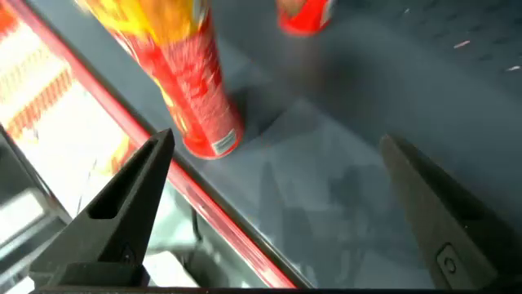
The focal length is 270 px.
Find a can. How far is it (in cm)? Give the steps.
Pixel: (305, 15)
Edges: (278, 17), (330, 17)
Size in pixels = 330 − 278 = 52 px
Physical size ≈ 6.8 cm
Depth = focal length × physical size ÷ size in pixels = 270 × 6.8 ÷ 52 = 35.3 cm
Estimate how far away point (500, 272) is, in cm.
6.3
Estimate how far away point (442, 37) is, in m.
0.337
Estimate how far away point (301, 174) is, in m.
0.285
